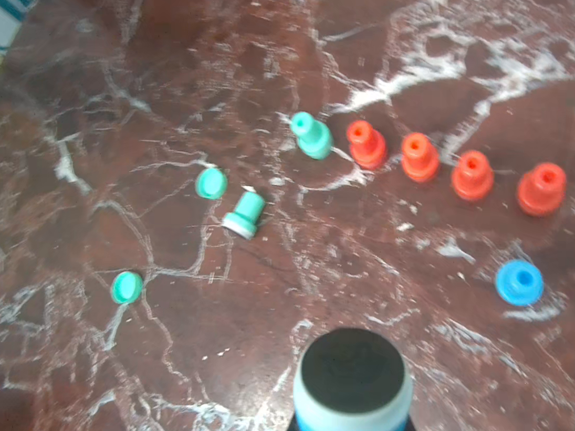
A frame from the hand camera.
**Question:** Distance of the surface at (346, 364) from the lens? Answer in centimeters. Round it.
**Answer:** 8 cm

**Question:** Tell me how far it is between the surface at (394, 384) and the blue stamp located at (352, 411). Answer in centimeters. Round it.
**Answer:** 1 cm

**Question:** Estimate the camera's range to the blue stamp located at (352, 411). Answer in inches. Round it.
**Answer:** 3 in

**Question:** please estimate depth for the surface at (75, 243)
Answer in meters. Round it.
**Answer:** 0.41 m

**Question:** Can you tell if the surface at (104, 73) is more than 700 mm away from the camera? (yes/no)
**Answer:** no

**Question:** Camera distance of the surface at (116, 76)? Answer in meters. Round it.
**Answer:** 0.45 m

